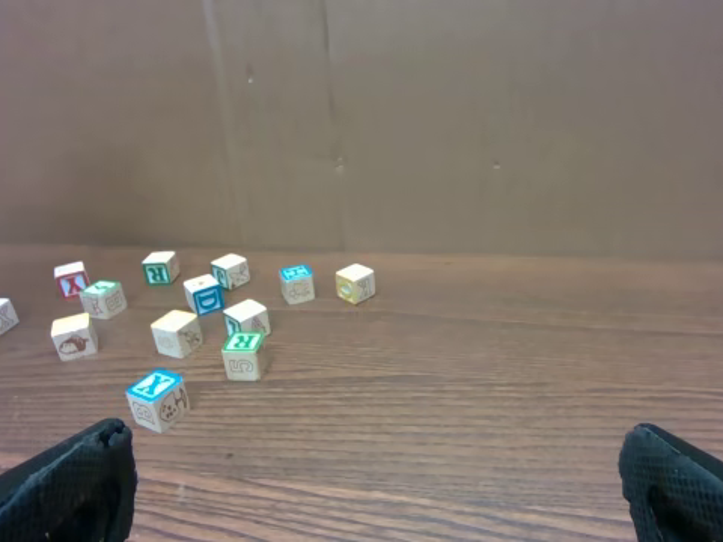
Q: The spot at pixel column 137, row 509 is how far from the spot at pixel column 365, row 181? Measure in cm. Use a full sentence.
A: As the crow flies, the spot at pixel column 365, row 181 to the spot at pixel column 137, row 509 is 42.4 centimeters.
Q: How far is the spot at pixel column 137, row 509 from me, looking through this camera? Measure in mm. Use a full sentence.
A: Along the camera's viewing axis, the spot at pixel column 137, row 509 is 311 millimeters out.
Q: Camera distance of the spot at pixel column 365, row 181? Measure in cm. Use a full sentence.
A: In camera coordinates, the spot at pixel column 365, row 181 has a depth of 61.2 centimeters.
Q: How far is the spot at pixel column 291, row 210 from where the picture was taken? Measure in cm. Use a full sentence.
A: The spot at pixel column 291, row 210 has a depth from the camera of 65.1 centimeters.
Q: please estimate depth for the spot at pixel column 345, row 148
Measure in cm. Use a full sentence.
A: The spot at pixel column 345, row 148 sits 59.9 centimeters from the camera.
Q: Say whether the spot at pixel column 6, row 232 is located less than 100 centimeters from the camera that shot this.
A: yes
